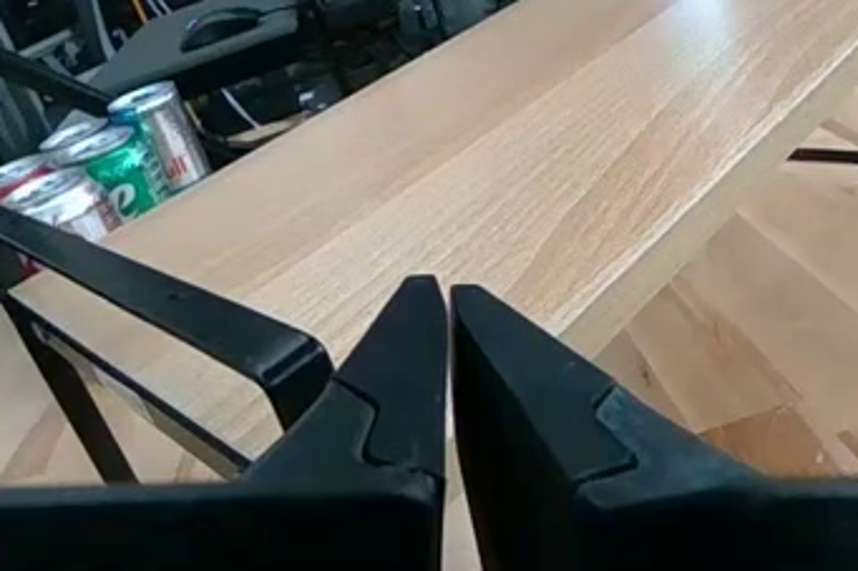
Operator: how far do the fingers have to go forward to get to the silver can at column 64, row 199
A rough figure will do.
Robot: about 0.35m
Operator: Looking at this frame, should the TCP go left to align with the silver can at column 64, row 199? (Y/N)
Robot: Y
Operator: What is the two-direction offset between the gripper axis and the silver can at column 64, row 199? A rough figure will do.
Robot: 0.20m left, 0.13m down
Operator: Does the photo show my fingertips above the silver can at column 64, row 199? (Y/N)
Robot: N
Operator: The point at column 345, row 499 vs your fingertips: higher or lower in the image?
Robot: lower
